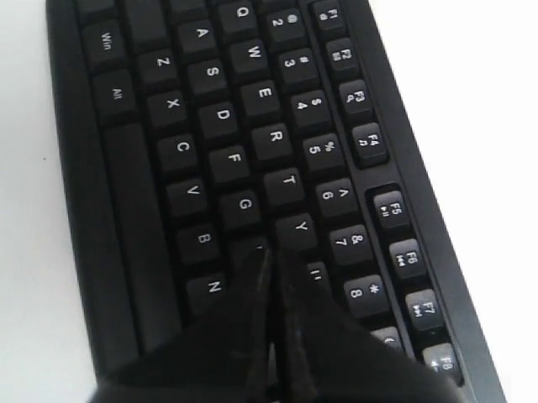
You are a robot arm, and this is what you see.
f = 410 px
1. quick check: the keyboard at (211, 126) left or right of the tool tip
left
2. how much further forward from the gripper tips to the keyboard at (211, 126)
Measure in centimeters. Number only.
6.4
3. As viewed from the wrist camera, by how much is the keyboard at (211, 126) above or below the gripper's line? Measure in centimeters.
up by 3.7
